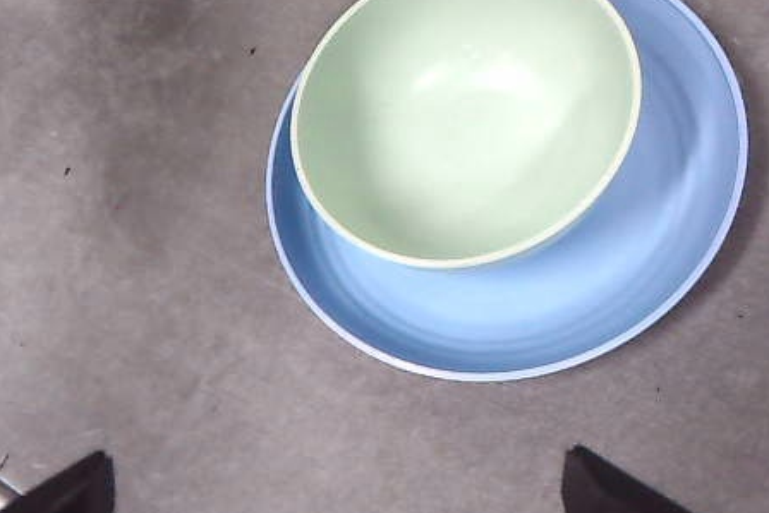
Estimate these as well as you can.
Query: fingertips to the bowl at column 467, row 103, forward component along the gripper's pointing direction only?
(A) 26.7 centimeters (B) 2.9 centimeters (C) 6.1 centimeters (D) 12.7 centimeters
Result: A
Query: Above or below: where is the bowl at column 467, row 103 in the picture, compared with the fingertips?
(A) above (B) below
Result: A
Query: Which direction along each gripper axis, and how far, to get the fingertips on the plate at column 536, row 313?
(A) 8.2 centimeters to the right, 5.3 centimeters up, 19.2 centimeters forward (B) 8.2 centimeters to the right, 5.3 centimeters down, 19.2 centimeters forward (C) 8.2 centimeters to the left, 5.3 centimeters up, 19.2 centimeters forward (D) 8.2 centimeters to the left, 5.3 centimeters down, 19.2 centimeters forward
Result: B
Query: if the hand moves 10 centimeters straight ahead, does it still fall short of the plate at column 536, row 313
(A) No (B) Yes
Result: B
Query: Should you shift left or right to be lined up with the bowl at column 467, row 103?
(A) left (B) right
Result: B
